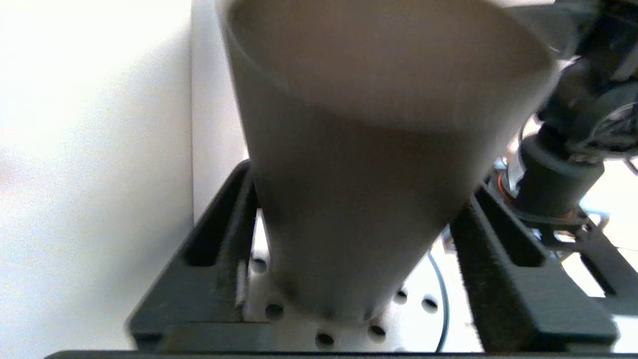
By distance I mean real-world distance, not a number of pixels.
How far is pixel (576, 24) to pixel (565, 84)? Roughly is fine. Spell it out. -> fifty-eight millimetres
depth check: pixel (285, 313) beyond pixel (576, 24)? -> no
How distant is pixel (285, 313) from pixel (598, 148)? Roughly is fine. Spell it out. -> three hundred twenty-six millimetres
please estimate depth for pixel (596, 107)
Roughly is fine. Spell it out. -> two hundred seventy-seven millimetres
Taking depth into account, what's the distance between pixel (603, 49) and pixel (596, 107)? Roughly is fine. Spell it out. -> forty-eight millimetres
